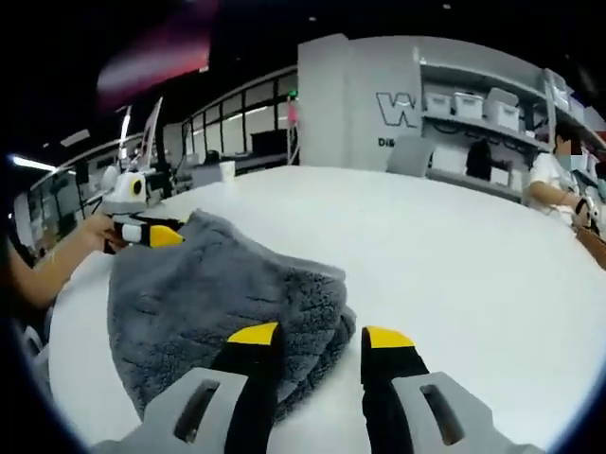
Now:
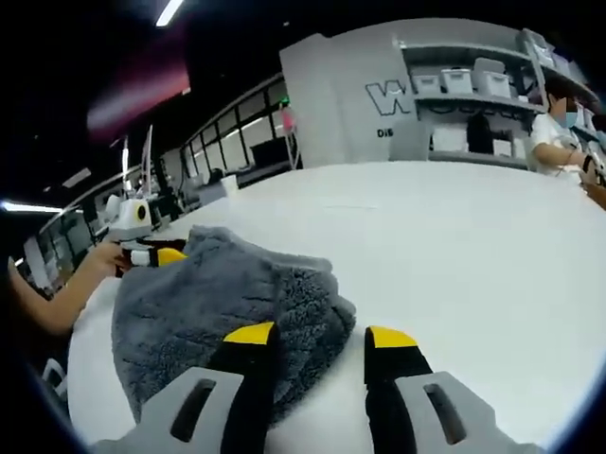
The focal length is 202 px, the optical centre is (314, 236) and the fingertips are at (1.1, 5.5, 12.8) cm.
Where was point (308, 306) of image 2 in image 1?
[323, 310]
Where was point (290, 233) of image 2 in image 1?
[289, 232]
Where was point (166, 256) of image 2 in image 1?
[159, 235]
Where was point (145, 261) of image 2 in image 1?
[136, 237]
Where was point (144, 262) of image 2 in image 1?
[135, 238]
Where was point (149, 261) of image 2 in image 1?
[140, 238]
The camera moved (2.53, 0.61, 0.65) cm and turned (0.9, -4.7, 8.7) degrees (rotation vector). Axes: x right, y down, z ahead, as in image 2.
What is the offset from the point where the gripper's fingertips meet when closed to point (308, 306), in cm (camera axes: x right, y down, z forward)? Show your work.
In image 1: (323, 310)
Lens distortion: small
Without the rotation = (323, 310) rotated by (-0.9, 4.7, -8.7) degrees = (351, 311)
Disparity in x = 351 - 308 = 43 px
Pixels from centre = 351 - 314 = 37 px
Depth = (focal length * move right - pixels from centre * move ahead) / disparity = (202 * 2.53 - 37 * 0.65) / 43 = (511.06 - 24.05) / 43 = 487.01 / 43 = 11.3 cm
Right of the camera: about -0.4 cm
Down from the camera: about 4.1 cm
Offset = (right, down, depth) - fingertips = (-0.4, 4.1, 11.3) - (1.1, 5.5, 12.8) = (-1.5, -1.4, -1.5) cm
Would the fingertips close on that exact spot? maybe
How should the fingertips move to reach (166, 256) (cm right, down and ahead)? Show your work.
In image 1: (159, 235)
Lens distortion: too large to triangulate
Depth by eye: about 21.8 cm
Right of the camera: about -20.1 cm
Down from the camera: about 2.8 cm
Offset = (right, down, depth) - fingertips = (-20.1, 2.8, 21.8) - (1.1, 5.5, 12.8) = (-21.2, -2.7, 9.0) cm
Would the fingertips close on that exact spot? no
